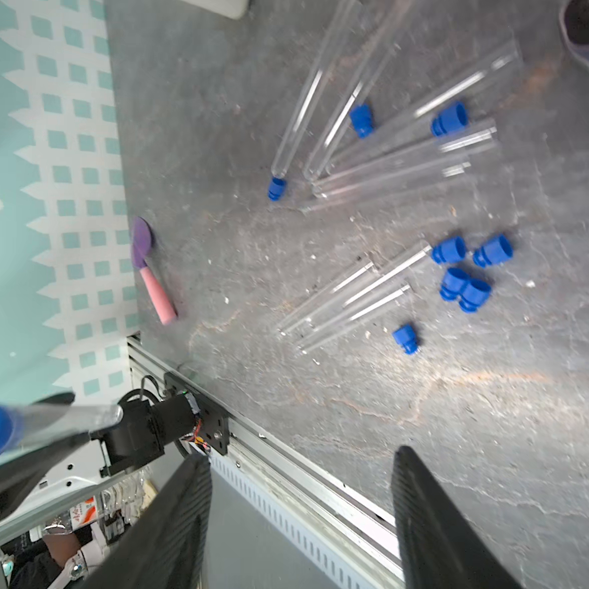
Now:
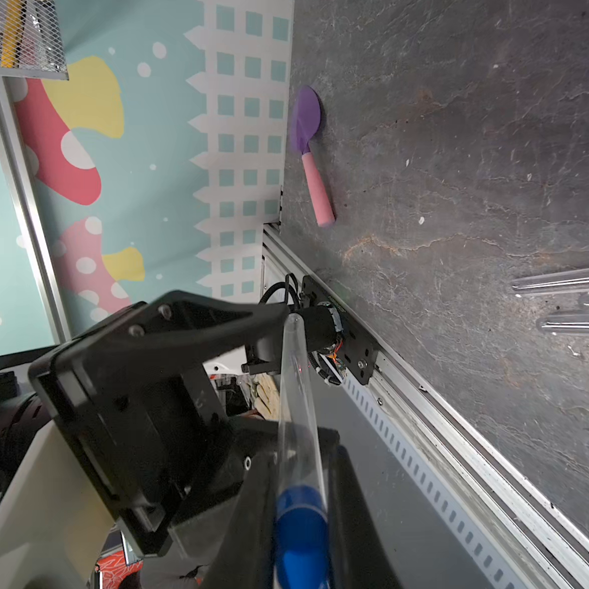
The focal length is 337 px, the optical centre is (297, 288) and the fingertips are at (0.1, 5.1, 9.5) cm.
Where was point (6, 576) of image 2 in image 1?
out of view
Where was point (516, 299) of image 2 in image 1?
[283, 337]
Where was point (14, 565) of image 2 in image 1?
out of view
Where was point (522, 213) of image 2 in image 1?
[270, 281]
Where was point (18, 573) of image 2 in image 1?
out of view
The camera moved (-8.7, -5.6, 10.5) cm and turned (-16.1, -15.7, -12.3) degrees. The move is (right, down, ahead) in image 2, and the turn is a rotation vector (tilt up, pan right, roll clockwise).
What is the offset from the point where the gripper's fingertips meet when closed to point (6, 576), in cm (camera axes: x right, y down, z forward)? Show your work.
In image 1: out of view, so can't triangulate
Depth by eye ≈ 8.0 cm
Right of the camera ≈ -6.9 cm
Down from the camera ≈ 6.3 cm
From the fingertips = (right, down, depth) - fingertips = (-6.9, 6.3, 8.0) - (0.1, 5.1, 9.5) = (-7.0, 1.2, -1.5) cm
If I closed now, would that point be between the fingertips? no
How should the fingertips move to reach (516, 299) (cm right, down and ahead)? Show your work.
In image 1: (283, 337)
Lens distortion: small
Without the rotation = (283, 337) rotated by (16.1, 15.7, 12.3) degrees = (377, 248)
Parallax in x = 377 - 516 = -139 px
Pixels from centre = 377 - 297 = 80 px
Depth = (focal length · move right - pixels from centre · move ahead) / parallax = (337 · (-8.7) - 80 · 10.5) / (-139) = (-2931.9 - 840) / (-139) = -3771.9 / (-139) = 27.1 cm
Right of the camera = (x - centre x) · depth / focal length = (516 - 297) · 27.1 / 337 = 17.6 cm
Down from the camera = (y - centre y) · depth / focal length = (299 - 288) · 27.1 / 337 = 0.9 cm
From the fingertips = (right, down, depth) - fingertips = (17.6, 0.9, 27.1) - (0.1, 5.1, 9.5) = (17.5, -4.2, 17.6) cm
If I closed now, would that point be between the fingertips? no
